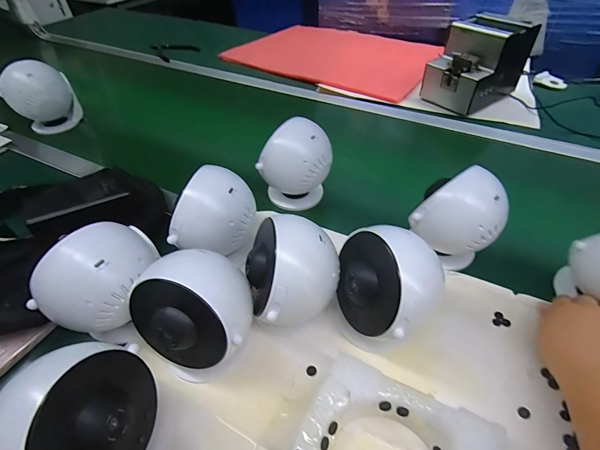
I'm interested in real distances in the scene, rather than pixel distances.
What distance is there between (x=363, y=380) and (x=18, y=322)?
36.9 cm

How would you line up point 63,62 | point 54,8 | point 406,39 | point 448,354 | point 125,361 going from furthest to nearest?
point 54,8 > point 63,62 > point 406,39 > point 448,354 > point 125,361

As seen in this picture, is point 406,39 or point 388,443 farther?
point 406,39

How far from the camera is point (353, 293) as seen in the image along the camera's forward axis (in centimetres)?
31.2

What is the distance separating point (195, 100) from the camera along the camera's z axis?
1.683 metres

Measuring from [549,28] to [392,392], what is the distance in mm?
1053

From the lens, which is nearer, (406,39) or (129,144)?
(406,39)

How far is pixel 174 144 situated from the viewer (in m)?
1.801

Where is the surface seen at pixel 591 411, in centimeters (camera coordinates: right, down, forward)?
(22.7, 14.5, 25.8)

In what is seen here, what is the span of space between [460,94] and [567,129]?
0.711 feet

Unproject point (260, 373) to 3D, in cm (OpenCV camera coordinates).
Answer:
(-3.9, 14.9, 33.5)

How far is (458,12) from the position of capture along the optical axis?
37.44 inches

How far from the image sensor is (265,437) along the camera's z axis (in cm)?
30.0

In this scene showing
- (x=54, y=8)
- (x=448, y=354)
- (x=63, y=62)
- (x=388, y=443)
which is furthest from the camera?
(x=54, y=8)

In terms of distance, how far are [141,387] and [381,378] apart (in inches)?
7.93

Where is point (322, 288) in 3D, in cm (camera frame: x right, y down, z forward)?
(2.1, 6.0, 31.2)

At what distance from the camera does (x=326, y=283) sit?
1.025 ft

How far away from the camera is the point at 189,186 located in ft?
1.174

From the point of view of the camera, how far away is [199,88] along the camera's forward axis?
5.353 feet

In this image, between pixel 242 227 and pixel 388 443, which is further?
pixel 242 227

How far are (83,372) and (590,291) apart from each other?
1.529 ft

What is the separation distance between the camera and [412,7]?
990 millimetres

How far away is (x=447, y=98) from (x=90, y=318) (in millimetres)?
744
